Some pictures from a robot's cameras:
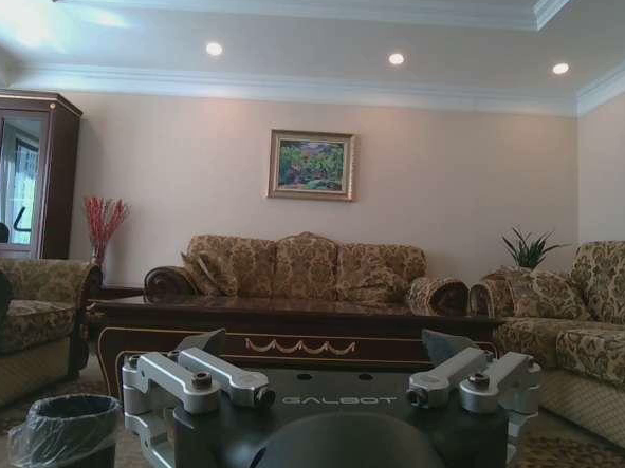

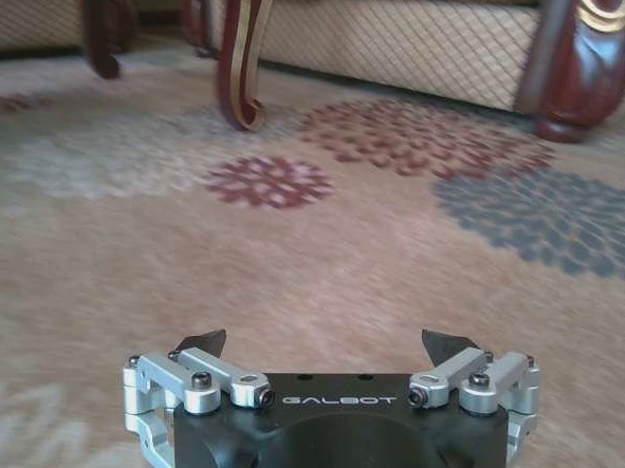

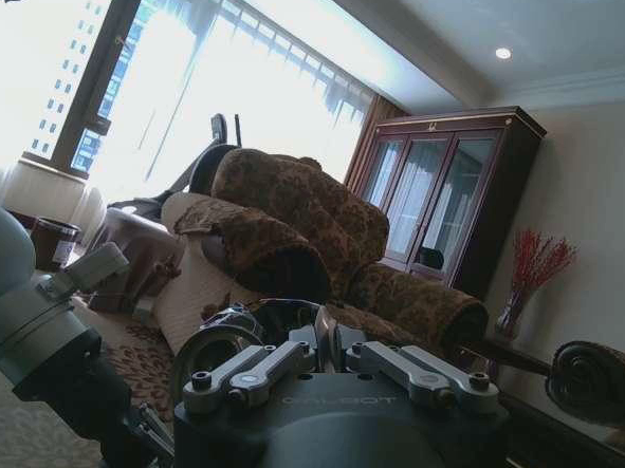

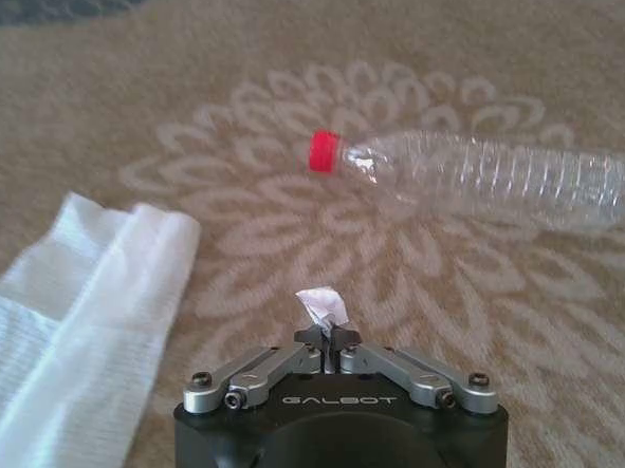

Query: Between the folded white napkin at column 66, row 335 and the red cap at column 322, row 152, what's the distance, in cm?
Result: 21 cm
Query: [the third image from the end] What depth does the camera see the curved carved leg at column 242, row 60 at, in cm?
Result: 77 cm
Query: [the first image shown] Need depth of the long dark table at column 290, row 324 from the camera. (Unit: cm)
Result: 161 cm
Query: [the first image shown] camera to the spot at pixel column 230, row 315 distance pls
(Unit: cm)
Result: 159 cm
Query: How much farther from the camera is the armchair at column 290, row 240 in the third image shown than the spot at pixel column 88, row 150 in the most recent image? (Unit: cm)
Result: 74 cm
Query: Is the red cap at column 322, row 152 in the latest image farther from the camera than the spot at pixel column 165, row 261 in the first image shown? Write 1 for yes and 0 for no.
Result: 0
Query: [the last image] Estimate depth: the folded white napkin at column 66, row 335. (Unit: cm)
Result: 24 cm
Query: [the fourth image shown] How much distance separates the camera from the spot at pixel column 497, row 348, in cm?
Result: 26 cm
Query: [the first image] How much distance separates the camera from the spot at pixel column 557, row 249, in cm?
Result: 375 cm
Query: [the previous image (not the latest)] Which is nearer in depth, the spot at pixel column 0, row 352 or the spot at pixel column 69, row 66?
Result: the spot at pixel column 0, row 352
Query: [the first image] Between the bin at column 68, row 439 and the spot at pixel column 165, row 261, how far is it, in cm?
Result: 265 cm
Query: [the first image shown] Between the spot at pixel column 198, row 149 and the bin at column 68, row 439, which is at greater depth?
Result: the spot at pixel column 198, row 149
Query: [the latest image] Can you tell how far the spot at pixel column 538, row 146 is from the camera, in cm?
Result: 39 cm
